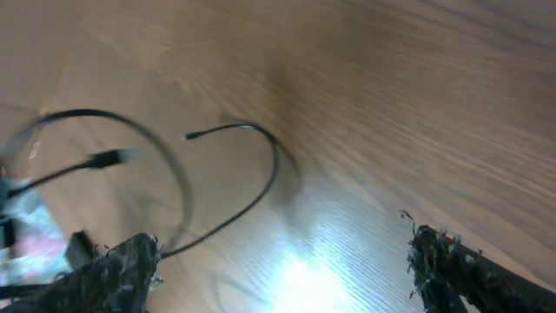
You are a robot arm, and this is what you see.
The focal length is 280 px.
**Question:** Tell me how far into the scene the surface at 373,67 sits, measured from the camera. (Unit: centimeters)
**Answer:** Roughly 32 centimeters.

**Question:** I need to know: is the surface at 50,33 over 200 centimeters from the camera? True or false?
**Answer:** False.

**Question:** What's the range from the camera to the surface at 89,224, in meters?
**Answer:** It's about 0.60 meters away.

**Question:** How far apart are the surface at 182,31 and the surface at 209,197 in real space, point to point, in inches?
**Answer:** Approximately 12 inches.

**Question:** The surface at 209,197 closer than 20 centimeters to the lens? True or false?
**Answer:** False.

